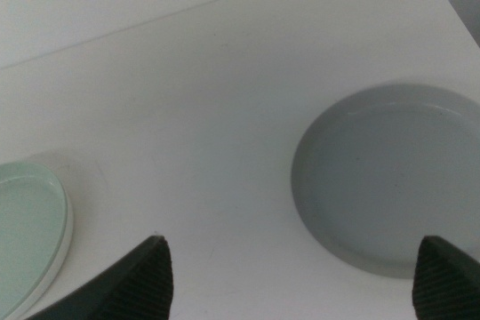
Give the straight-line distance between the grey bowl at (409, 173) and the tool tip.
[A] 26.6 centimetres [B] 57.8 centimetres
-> [A] 26.6 centimetres
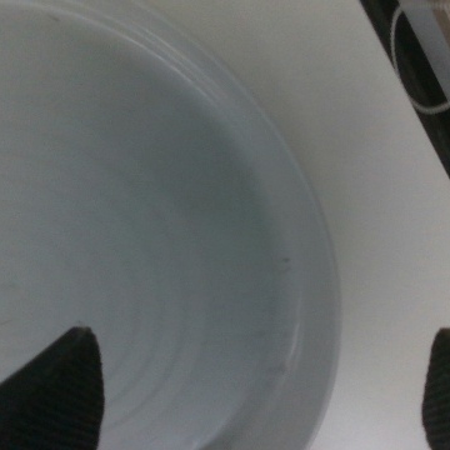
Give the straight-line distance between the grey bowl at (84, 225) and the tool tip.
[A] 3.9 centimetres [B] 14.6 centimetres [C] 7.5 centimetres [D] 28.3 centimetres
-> [C] 7.5 centimetres
